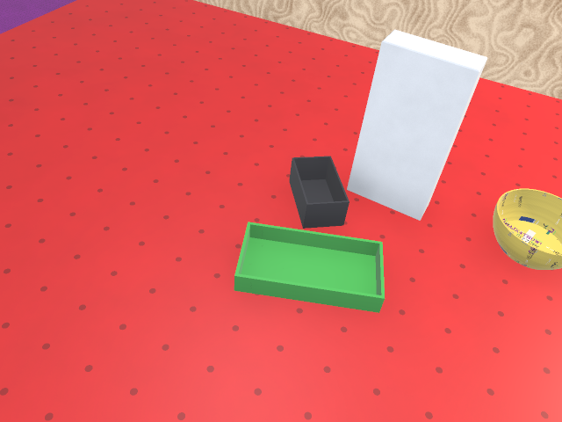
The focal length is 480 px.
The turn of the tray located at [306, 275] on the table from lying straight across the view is 7 deg.
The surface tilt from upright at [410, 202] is 0 deg.
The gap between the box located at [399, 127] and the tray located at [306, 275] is 2.5 inches.
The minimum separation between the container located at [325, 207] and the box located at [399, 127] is 0.6 inches.
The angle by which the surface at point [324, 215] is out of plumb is 0 deg.
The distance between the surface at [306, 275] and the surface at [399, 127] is 5.7 inches.
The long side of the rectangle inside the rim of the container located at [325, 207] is 2.4 inches.
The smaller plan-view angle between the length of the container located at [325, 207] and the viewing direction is 15 deg.
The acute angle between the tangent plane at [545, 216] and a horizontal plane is 63 deg.
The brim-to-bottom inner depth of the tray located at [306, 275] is 0.6 inches.
